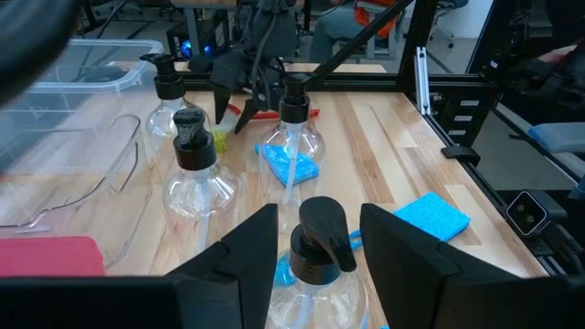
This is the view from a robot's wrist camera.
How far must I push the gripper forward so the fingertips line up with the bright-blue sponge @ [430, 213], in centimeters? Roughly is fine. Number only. 24
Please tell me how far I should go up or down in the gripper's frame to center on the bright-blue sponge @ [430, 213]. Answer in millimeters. down 131
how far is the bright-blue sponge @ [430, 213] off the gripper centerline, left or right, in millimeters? right 164
